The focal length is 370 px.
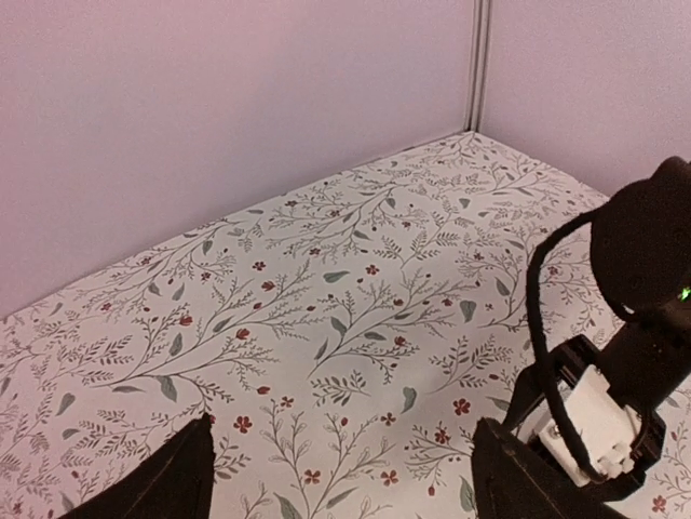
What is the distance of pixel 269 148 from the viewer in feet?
1.817

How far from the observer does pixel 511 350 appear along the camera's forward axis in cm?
34.5

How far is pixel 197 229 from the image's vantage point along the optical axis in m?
0.528

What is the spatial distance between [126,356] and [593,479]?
1.388ft

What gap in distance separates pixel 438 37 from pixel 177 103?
51.9cm

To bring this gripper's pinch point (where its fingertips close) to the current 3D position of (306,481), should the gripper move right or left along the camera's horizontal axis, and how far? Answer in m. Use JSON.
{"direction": "left", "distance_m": 0.030}

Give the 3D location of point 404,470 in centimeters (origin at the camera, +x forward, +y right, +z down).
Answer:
(26.2, 5.0, 17.5)

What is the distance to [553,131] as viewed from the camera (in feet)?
2.217

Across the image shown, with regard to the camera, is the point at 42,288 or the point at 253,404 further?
the point at 42,288

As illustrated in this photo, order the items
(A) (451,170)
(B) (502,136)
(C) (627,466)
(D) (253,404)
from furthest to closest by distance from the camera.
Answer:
(B) (502,136) > (A) (451,170) > (D) (253,404) > (C) (627,466)

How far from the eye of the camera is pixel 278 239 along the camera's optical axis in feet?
1.643

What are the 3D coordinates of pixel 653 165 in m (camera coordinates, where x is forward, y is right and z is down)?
(0.513, 0.590, -0.169)

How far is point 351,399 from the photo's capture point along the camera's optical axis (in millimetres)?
317

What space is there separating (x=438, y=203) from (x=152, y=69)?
1.485 ft

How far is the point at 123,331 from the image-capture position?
37.7cm

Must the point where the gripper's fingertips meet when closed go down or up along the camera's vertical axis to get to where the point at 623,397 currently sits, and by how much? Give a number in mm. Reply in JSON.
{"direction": "down", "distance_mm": 31}

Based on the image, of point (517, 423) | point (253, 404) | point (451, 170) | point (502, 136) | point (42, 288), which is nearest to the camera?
point (517, 423)

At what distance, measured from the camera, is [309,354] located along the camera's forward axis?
35.7 centimetres

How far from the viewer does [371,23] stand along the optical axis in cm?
53.6

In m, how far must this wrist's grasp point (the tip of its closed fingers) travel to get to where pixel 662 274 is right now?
0.135

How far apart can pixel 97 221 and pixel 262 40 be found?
0.342 metres

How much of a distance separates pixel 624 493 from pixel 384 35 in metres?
0.680

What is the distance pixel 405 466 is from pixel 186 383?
221mm

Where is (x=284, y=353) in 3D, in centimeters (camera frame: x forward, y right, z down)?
(35.8, -5.8, 9.8)

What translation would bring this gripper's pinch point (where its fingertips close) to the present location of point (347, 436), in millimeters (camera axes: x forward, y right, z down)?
(196, 3, 103)

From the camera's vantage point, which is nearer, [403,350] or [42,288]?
[403,350]

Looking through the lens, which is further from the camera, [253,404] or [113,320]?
[113,320]
